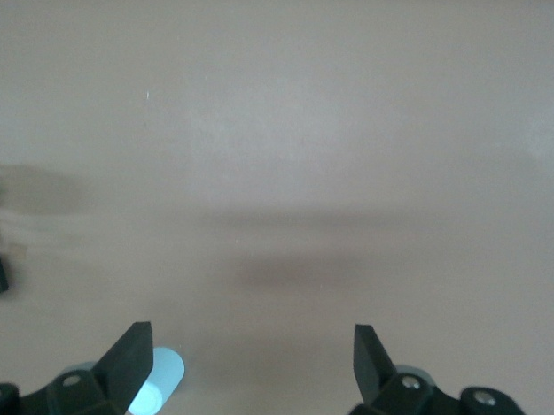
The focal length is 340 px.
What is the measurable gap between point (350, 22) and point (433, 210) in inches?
12.45

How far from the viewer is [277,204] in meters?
0.542

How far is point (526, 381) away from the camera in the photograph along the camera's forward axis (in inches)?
22.88

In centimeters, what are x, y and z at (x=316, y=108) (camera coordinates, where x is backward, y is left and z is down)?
(-52.3, -6.1, -15.2)

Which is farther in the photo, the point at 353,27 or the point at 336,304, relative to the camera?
the point at 336,304

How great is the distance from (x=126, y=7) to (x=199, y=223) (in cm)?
34.0

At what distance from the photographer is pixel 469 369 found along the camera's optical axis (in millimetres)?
578

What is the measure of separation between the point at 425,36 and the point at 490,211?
29.3 cm

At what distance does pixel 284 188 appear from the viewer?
53.9 centimetres

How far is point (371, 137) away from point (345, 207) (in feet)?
0.380

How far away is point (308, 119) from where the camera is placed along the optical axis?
0.525 m

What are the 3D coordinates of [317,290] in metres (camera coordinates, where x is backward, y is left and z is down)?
(-0.560, -0.067, 0.136)

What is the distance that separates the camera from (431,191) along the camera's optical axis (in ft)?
1.771

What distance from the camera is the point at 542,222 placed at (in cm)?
54.6

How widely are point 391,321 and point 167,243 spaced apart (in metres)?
0.390

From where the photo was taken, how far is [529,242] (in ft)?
1.806

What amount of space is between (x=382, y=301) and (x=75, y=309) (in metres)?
0.506

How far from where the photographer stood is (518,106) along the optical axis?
523 millimetres

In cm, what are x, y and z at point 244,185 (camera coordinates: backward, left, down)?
(-53.8, 5.1, -3.5)

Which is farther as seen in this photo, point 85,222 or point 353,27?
point 85,222
